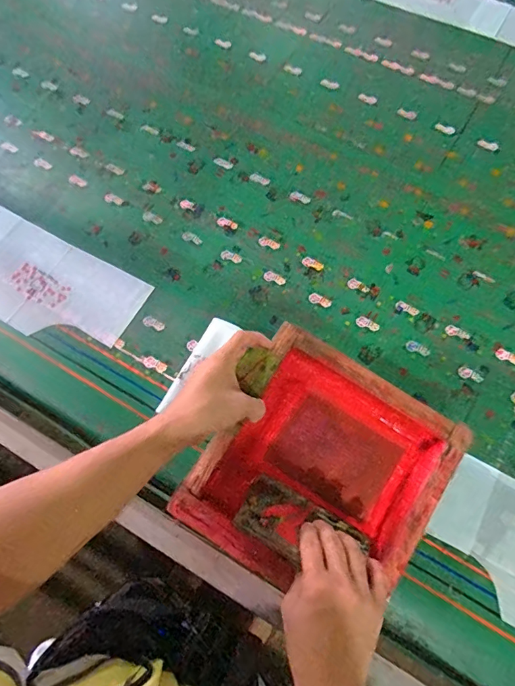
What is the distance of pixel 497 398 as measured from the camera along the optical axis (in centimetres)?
61.4

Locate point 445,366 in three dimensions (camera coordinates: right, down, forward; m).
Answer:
(0.258, 0.032, 0.634)

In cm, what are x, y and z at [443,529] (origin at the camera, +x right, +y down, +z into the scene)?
(22.6, 22.6, 55.9)

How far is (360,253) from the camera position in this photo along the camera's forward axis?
70.8 centimetres

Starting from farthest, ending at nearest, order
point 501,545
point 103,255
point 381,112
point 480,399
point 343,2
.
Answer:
point 343,2 → point 381,112 → point 103,255 → point 480,399 → point 501,545

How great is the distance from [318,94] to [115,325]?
54.7cm

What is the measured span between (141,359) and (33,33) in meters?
0.738

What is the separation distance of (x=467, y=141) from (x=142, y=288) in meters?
0.594

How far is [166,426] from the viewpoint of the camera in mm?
443

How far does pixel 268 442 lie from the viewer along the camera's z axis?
1.867ft

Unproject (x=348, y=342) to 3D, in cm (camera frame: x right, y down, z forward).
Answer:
(12.9, 0.0, 65.4)

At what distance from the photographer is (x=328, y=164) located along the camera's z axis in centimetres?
77.2

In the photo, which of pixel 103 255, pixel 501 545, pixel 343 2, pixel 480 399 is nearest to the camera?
pixel 501 545

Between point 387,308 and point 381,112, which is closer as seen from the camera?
point 387,308

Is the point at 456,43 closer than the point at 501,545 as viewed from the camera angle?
No

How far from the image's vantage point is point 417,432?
0.547 m

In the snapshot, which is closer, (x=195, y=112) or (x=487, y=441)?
(x=487, y=441)

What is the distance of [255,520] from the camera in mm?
466

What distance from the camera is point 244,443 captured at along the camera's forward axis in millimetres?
565

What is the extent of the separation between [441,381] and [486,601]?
265 millimetres

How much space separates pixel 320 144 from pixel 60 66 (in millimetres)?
531

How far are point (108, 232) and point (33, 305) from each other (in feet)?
0.531

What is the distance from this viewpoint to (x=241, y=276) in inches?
27.52
